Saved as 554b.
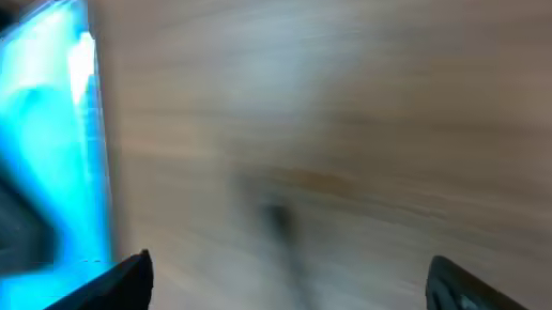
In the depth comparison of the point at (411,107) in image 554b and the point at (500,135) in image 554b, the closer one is the point at (500,135) in image 554b.
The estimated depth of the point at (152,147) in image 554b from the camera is 41.8 cm.
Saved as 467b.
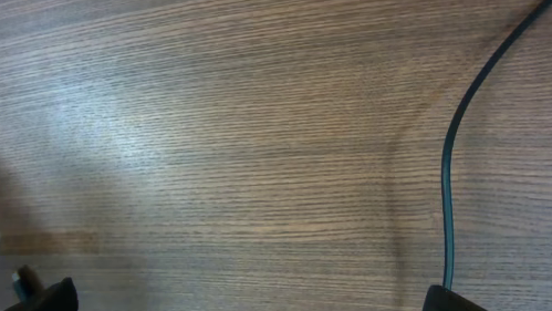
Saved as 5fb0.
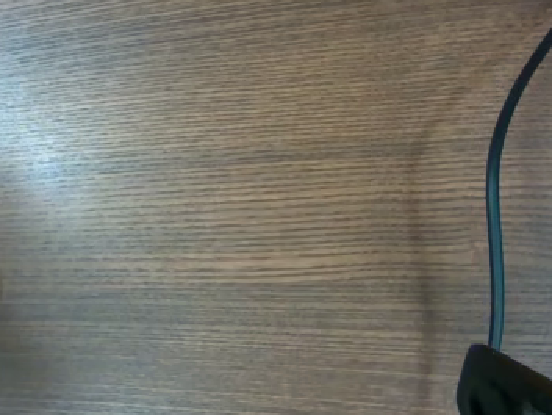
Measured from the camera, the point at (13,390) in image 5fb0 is 23.8 cm away.
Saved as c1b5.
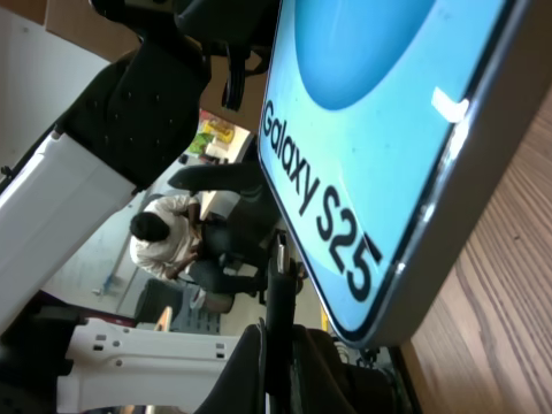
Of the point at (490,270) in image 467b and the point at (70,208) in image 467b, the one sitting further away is the point at (70,208) in image 467b.
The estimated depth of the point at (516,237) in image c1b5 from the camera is 37.0 cm.
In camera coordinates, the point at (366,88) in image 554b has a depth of 24.7 cm.
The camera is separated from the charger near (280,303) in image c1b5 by 8.7 cm.
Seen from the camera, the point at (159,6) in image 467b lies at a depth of 22.4 cm.
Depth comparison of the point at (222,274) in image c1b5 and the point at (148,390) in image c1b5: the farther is the point at (222,274) in image c1b5.
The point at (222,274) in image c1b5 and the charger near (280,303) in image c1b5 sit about 230.0 cm from each other.
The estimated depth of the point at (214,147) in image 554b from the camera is 35.1 cm.
